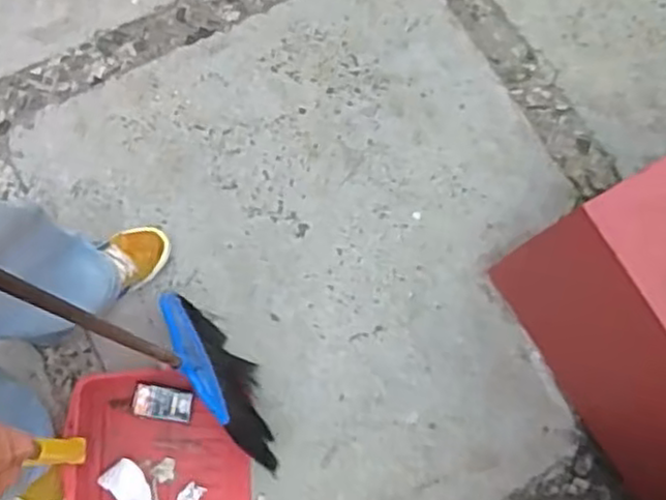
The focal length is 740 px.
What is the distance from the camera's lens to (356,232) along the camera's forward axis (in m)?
1.344

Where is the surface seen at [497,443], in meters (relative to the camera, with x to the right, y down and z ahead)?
(0.276, 0.327, 1.281)

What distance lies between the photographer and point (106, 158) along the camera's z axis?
1.317 m

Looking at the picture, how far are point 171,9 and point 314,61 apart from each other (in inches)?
11.93

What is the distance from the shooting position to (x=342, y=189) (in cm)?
135.7

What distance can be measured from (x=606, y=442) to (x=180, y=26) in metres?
1.078

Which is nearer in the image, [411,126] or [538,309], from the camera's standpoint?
[538,309]

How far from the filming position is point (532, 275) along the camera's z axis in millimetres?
1217

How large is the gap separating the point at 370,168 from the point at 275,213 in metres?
0.198

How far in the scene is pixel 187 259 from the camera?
4.207ft

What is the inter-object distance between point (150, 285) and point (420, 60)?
2.212 feet

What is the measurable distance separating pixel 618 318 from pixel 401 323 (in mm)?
364

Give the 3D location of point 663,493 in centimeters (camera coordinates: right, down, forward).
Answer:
(51.6, 38.2, 121.9)

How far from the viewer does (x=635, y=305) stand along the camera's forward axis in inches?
41.11

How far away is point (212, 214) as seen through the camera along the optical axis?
131.8 centimetres

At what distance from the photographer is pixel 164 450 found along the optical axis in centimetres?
118.0

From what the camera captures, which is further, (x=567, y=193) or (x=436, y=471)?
(x=567, y=193)

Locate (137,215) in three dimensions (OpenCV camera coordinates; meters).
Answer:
(-0.352, -0.061, 1.294)

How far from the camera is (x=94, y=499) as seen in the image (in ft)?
3.687

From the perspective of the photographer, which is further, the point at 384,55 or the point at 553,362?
the point at 384,55

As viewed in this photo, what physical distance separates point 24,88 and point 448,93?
2.638 feet
